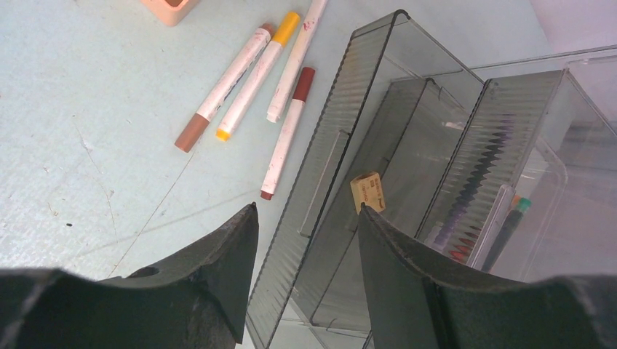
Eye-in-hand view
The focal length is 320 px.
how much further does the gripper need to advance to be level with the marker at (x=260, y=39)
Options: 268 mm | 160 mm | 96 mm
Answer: 160 mm
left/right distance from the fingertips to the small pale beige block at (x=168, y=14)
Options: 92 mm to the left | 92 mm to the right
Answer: 92 mm to the left
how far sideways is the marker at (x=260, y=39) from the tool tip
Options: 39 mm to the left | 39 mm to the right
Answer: 39 mm to the left
